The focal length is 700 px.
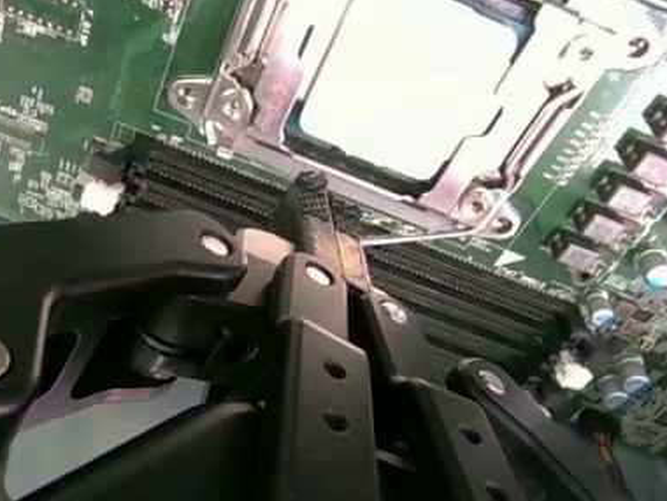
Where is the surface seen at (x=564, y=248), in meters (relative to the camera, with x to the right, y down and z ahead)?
(0.063, 0.000, 0.200)

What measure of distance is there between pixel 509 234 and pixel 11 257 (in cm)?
15.0

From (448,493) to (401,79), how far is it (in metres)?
0.110

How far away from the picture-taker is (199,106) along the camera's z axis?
0.593 ft

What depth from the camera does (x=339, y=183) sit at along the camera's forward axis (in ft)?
0.634

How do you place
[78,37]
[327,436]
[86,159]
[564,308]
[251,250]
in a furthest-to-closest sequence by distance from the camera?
[564,308], [86,159], [78,37], [251,250], [327,436]

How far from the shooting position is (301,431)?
76 millimetres

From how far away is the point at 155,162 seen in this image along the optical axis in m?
0.187

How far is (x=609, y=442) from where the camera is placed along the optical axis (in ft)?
0.785

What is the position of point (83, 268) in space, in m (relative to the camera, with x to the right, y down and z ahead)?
(-0.033, 0.002, 0.088)

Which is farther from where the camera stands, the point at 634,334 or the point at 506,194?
the point at 634,334

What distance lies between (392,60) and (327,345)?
0.091m

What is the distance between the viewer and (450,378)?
12.0 cm

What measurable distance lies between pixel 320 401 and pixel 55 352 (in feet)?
0.118

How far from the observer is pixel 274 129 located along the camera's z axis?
0.585 feet

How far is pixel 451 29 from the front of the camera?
0.162m

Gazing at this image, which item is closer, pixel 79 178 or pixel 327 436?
pixel 327 436
